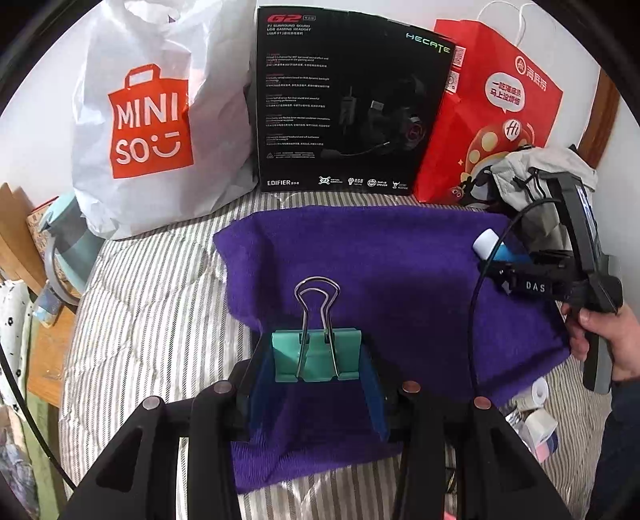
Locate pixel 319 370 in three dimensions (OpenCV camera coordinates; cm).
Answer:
(0.2, 4.4, 11.1)

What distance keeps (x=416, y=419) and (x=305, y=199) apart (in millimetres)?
277

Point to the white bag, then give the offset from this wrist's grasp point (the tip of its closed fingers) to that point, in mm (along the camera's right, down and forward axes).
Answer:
[152, 120], offset (-132, -162, 4)

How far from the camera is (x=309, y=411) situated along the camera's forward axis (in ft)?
0.495

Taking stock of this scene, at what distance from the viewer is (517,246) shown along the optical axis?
233 millimetres

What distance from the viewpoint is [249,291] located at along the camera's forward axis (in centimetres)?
17.1

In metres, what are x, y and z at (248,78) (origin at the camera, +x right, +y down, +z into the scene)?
(-0.065, -0.189, 0.170)

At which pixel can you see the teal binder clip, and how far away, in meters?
(316, 354), 0.110 meters

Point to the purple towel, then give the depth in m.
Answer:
(400, 260), 0.240 m

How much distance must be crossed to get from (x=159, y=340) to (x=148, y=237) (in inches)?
5.57

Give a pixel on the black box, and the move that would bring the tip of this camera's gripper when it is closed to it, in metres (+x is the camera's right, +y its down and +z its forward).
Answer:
[348,108], offset (0.035, -0.215, 0.086)

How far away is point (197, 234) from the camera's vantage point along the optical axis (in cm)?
25.4

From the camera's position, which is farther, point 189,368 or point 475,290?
point 475,290

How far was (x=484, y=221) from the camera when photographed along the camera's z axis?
0.845ft

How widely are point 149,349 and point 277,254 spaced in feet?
0.484

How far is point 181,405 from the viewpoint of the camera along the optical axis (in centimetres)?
7.0

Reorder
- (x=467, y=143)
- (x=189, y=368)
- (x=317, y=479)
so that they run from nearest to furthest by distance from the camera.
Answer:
(x=317, y=479) → (x=189, y=368) → (x=467, y=143)

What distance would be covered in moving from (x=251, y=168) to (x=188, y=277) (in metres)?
0.149

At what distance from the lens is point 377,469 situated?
0.133 metres

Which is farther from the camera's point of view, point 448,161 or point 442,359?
point 448,161

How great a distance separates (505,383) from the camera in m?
0.163
